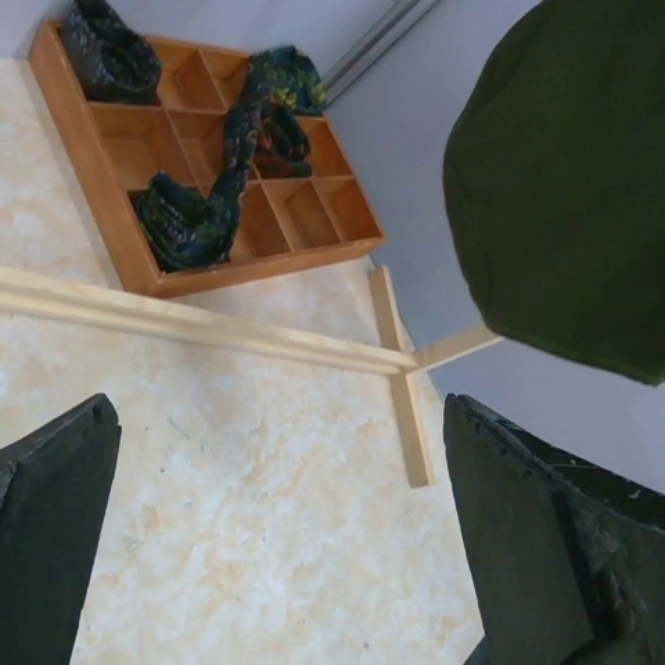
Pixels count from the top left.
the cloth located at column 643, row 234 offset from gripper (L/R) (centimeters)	right: 22
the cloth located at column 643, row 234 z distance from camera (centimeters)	36
